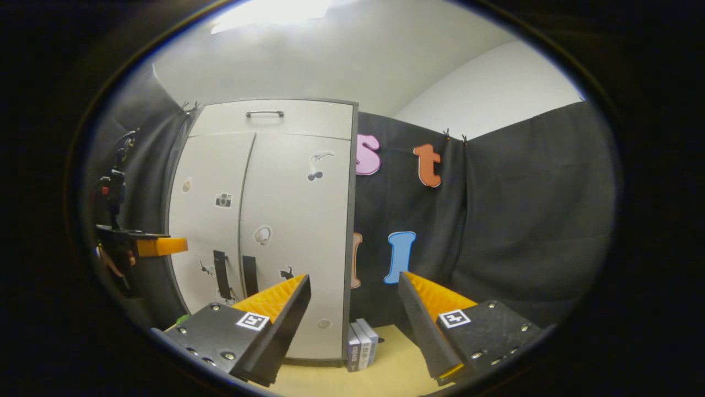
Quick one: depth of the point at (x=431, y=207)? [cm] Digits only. 85.6
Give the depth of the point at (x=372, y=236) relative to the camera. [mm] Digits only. 780
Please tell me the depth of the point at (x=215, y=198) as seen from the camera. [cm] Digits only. 34.3
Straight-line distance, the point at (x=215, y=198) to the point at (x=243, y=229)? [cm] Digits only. 11.7
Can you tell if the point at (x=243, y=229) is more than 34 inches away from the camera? no
